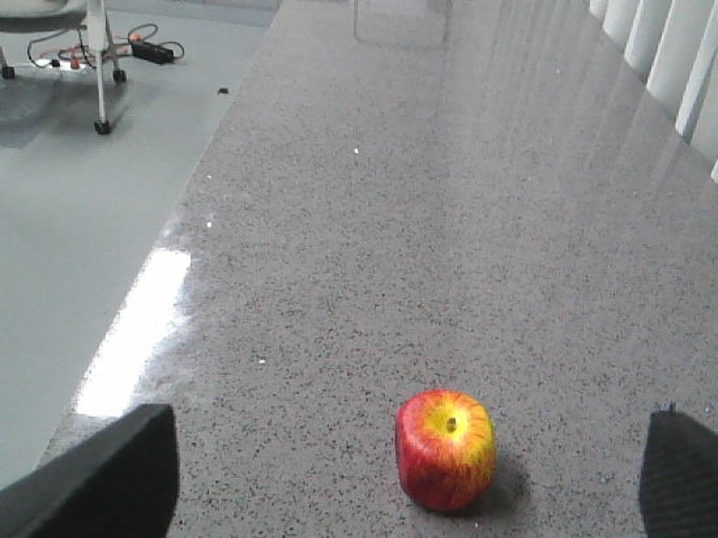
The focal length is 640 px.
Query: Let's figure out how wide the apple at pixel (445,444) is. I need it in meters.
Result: 0.062 m
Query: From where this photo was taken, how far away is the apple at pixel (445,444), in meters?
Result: 0.399 m
